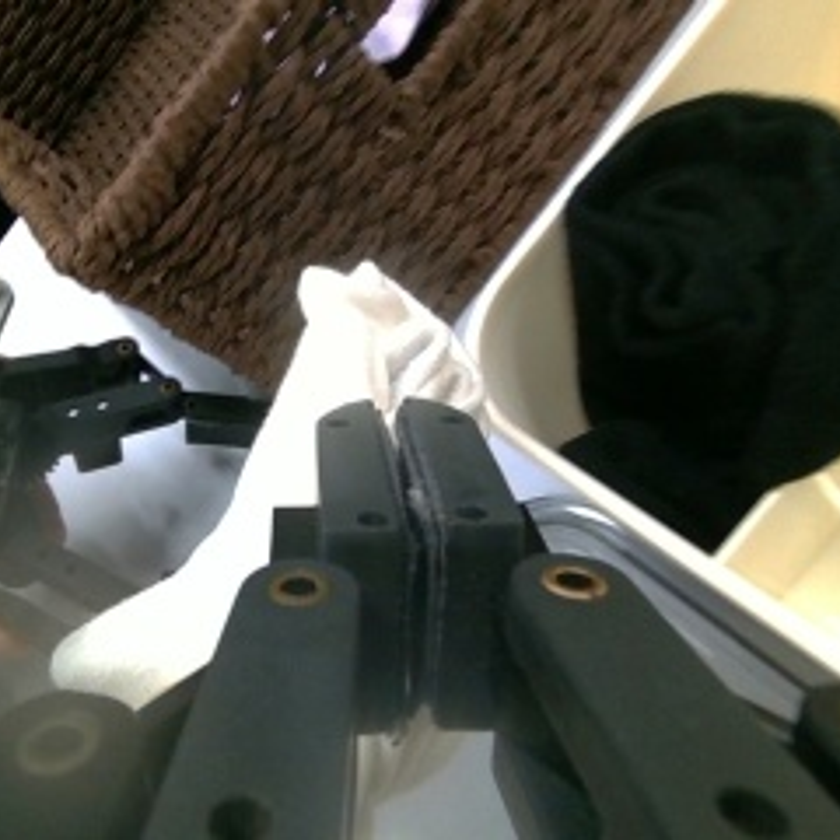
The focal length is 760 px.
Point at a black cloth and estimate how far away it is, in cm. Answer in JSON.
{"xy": [757, 278], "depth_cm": 13.0}
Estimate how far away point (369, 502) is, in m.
0.08
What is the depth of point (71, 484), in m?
0.35
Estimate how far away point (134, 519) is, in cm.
31.9
